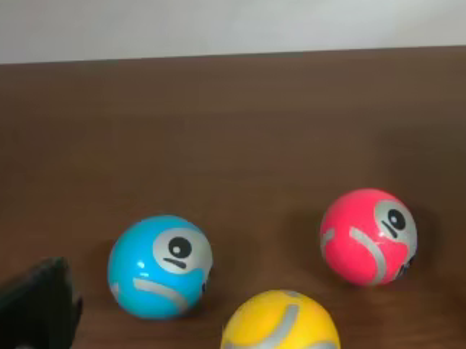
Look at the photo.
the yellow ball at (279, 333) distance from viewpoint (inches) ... 8
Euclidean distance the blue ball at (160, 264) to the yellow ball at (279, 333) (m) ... 0.08
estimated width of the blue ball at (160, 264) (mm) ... 56
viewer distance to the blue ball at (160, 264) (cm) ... 25
